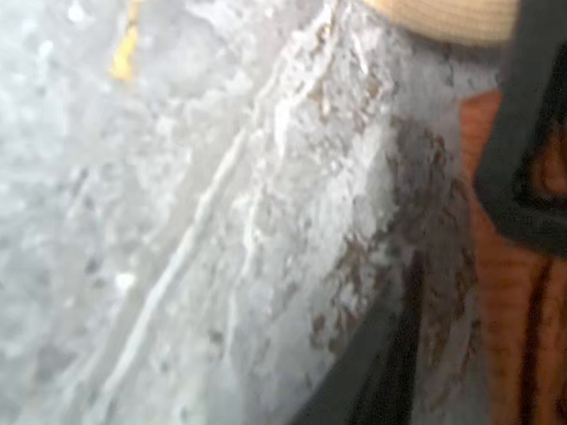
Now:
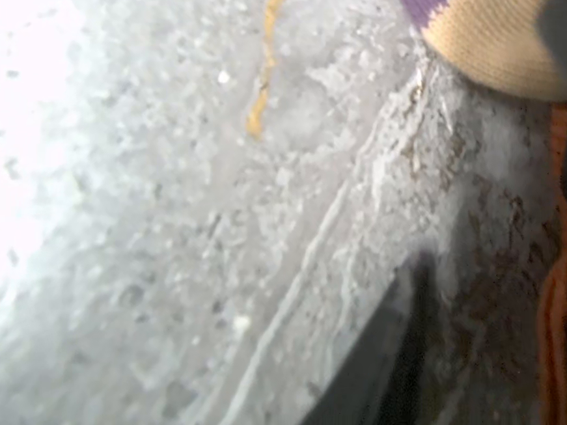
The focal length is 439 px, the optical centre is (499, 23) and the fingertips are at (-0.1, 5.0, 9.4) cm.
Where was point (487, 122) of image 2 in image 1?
[406, 62]
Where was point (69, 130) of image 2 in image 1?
out of view
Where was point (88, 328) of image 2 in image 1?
out of view
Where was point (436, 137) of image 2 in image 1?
[348, 78]
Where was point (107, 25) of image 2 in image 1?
out of view
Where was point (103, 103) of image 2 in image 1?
out of view
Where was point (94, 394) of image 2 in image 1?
out of view
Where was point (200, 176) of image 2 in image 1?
[55, 127]
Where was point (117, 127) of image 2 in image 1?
out of view
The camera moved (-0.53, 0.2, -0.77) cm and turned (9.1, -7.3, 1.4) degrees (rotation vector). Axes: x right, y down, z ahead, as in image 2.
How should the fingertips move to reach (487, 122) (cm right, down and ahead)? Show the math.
Match in image 1: (406, 62)
Lens distortion: small
With the camera's turn undone = (406, 62) rotated by (-9.1, 7.3, -1.4) degrees = (463, 134)
Disparity in x = 463 − 487 = -24 px
Pixels from centre = 463 − 499 = -36 px
Depth = (focal length × move right − pixels from centre × move ahead) ÷ disparity = (439 × (-0.53) − (-36) × (-0.77)) ÷ (-24) = (-232.67 − 27.72) ÷ (-24) = -260.39 ÷ (-24) = 10.8 cm
Right of the camera ≈ -0.3 cm
Down from the camera ≈ 2.3 cm
From the fingertips = (right, down, depth) − fingertips = (-0.3, 2.3, 10.8) − (-0.1, 5.0, 9.4) = (-0.2, -2.7, 1.4) cm
Is that point where the fingertips would close? no
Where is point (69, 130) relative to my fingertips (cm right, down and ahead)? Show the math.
Match in image 1: out of view, so can't triangulate
Estimated depth ≈ 7.7 cm
Right of the camera = (x − centre x) × depth ÷ focal length = (69 − 499) × 7.7 ÷ 439 = -7.5 cm
Down from the camera = (y − centre y) × depth ÷ focal length = (130 − 23) × 7.7 ÷ 439 = 1.9 cm
From the fingertips = (right, down, depth) − fingertips = (-7.5, 1.9, 7.7) − (-0.1, 5.0, 9.4) = (-7.4, -3.1, -1.7) cm
Is that point where the fingertips would close? no
